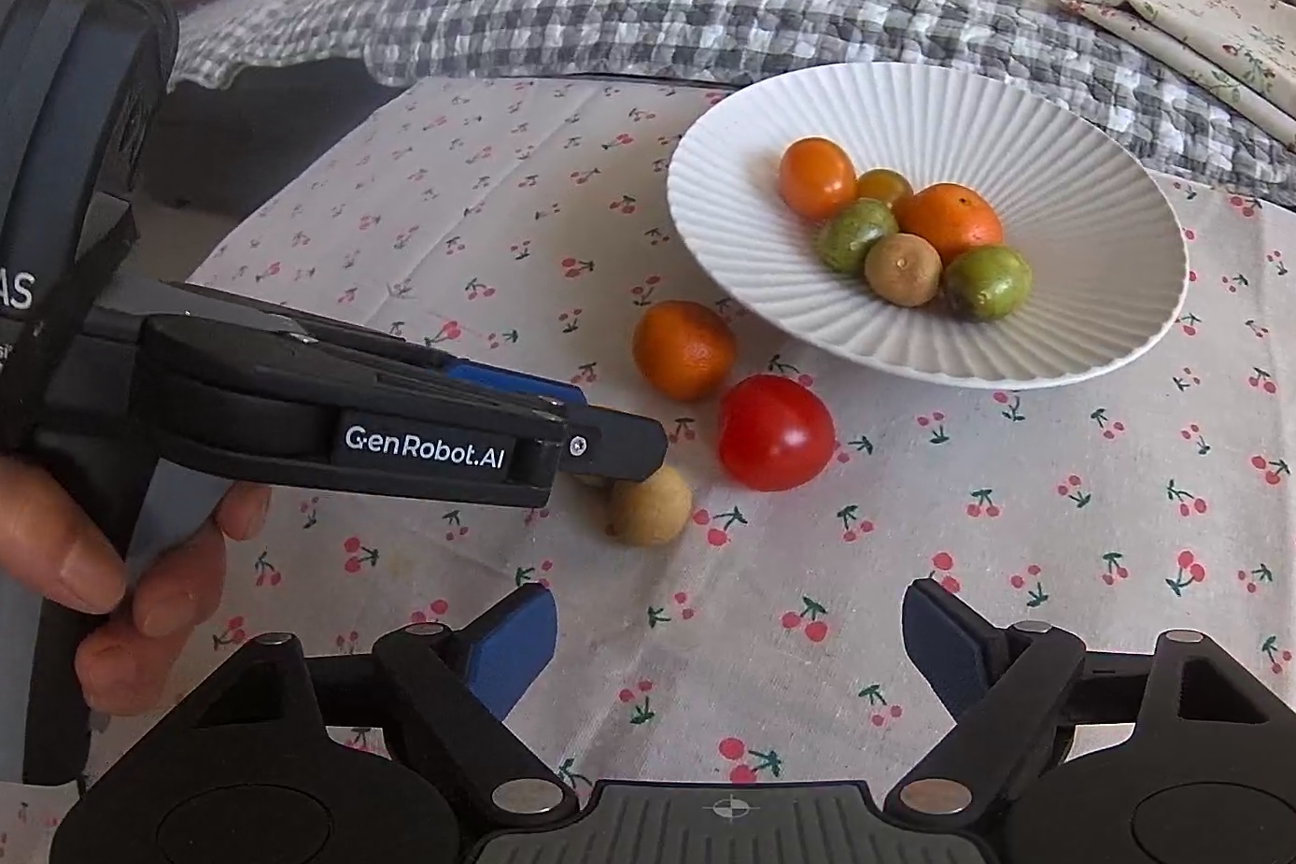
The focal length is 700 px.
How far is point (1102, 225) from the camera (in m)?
0.263
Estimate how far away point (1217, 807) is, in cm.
4.6
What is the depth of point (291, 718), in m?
0.062
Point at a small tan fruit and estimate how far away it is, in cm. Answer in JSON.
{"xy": [646, 515], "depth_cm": 20.8}
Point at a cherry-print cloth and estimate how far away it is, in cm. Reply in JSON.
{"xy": [1269, 486], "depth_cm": 20.8}
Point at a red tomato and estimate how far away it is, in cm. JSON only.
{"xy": [776, 431], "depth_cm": 21.4}
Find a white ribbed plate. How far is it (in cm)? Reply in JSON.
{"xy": [1087, 216], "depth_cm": 27.0}
